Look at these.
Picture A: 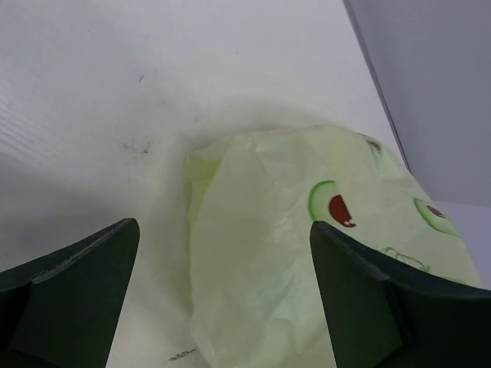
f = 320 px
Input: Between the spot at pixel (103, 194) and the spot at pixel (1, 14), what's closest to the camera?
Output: the spot at pixel (1, 14)
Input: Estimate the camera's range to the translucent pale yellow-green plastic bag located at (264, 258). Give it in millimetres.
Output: 192 mm
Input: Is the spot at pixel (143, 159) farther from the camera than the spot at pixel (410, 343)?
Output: yes
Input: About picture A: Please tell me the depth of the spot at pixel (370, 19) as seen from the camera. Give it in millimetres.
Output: 440 mm
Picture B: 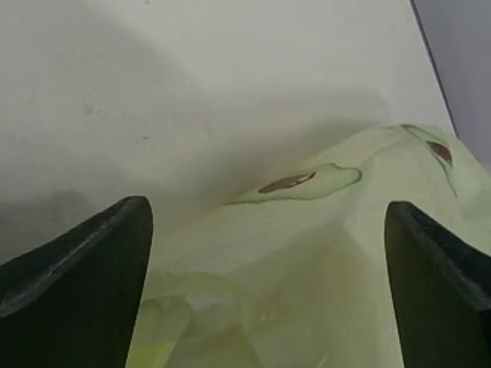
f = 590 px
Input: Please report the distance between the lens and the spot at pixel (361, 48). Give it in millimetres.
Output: 369 mm
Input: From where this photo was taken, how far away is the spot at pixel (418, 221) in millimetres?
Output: 122 mm
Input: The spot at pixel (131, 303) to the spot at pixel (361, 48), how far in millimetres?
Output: 275 mm
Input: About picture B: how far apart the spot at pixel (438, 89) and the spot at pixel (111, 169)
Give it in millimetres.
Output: 496 mm
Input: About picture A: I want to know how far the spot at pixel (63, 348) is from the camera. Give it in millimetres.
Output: 84 mm
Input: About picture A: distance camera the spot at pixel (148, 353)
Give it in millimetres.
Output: 220 mm
